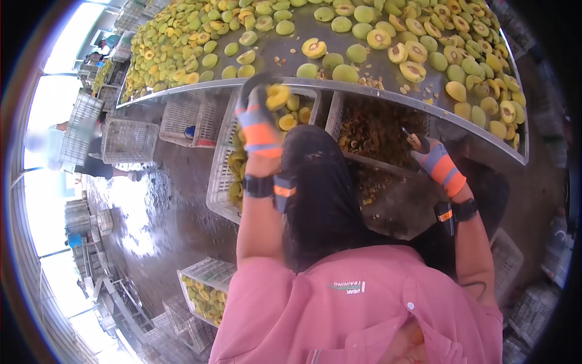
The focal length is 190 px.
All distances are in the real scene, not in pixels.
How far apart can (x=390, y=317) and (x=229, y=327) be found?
18.6 cm

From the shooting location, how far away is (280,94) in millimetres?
272

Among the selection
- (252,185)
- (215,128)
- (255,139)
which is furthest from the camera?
(215,128)

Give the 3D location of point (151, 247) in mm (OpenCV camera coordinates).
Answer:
(-1549, 584, 1495)

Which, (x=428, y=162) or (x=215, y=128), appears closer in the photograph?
(x=428, y=162)

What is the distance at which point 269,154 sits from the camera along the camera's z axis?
0.905ft

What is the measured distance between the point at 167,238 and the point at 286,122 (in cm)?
150.3

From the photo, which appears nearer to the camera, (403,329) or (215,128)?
(403,329)

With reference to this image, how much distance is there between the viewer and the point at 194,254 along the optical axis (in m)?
1.25

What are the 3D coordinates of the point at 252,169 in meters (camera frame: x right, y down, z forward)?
(-0.066, -0.035, 0.280)

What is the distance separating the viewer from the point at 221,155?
702mm

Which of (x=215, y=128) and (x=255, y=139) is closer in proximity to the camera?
(x=255, y=139)

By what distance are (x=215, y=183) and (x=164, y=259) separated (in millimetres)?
1402

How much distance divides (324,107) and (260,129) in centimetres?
49.4

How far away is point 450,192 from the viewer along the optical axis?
26.3 centimetres

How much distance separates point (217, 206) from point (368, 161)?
60.0 cm

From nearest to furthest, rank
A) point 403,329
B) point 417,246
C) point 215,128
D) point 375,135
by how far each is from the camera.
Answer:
point 403,329, point 417,246, point 375,135, point 215,128

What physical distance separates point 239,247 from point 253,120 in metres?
0.23

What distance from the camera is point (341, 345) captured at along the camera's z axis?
0.13 m

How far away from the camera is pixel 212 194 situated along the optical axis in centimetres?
73.1

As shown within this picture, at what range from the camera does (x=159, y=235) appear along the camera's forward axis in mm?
1395

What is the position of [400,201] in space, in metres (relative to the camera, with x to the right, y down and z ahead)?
(0.477, 0.039, 0.747)

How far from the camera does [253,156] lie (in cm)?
27.6
